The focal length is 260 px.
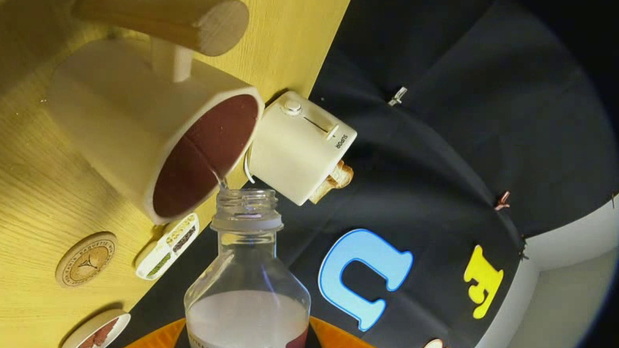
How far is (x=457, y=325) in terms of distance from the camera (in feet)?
2.589

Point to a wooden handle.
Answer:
(166,15)

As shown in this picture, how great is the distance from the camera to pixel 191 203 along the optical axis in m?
0.114

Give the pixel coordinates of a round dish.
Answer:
(95, 336)

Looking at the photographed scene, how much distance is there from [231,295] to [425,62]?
3.780 feet

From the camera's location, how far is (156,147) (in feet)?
0.217

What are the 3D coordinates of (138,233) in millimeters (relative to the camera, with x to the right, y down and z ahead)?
(-208, 80, 261)

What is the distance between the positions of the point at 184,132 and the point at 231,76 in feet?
0.133

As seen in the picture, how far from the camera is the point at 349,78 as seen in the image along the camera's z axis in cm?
112.2

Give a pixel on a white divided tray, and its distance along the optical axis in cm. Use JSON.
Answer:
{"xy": [166, 246], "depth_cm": 34.0}

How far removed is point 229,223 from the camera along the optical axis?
0.099 metres

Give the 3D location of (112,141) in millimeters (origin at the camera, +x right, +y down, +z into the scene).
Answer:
(-65, -16, 69)

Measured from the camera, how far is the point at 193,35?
0.160 ft

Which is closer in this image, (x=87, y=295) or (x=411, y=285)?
(x=87, y=295)

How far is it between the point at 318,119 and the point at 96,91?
0.412 m

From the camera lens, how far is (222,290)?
92mm

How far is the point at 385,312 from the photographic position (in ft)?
2.411

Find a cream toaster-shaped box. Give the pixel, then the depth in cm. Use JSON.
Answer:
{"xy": [302, 146], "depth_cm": 44.5}

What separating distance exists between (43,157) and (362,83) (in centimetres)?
120.1

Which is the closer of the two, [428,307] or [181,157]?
[181,157]
